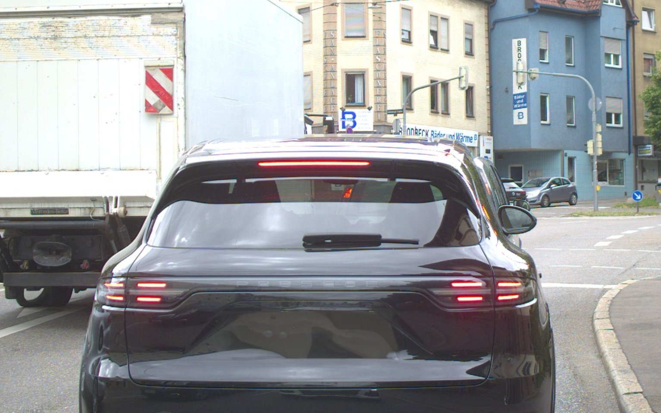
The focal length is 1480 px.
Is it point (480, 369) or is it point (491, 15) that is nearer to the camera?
point (480, 369)

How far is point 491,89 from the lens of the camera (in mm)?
77575

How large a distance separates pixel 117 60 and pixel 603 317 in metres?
5.16

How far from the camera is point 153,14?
1323 centimetres

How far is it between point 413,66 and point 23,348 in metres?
59.0

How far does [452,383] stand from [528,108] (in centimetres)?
7319

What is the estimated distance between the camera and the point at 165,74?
1300 centimetres

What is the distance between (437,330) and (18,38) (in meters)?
8.74

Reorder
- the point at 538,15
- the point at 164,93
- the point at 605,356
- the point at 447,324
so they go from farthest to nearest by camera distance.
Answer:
the point at 538,15, the point at 164,93, the point at 605,356, the point at 447,324

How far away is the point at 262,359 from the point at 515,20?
74.1 meters

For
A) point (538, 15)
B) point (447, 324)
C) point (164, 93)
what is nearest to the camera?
point (447, 324)

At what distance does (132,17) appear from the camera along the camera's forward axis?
13.3m

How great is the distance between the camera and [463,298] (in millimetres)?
5601

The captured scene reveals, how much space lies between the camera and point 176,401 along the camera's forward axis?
5.63 metres

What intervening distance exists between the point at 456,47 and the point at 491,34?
14.0 feet

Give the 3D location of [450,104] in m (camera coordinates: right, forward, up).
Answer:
(5.95, 73.61, 5.05)

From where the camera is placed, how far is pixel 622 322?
13262mm

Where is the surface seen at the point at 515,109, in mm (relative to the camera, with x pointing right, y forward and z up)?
(9784, 78346, 5124)

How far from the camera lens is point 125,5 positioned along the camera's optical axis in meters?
13.3

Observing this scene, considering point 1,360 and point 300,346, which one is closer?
point 300,346

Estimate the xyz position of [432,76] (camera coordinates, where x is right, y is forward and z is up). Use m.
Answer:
(4.95, 71.96, 6.27)

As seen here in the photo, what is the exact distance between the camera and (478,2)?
250 feet
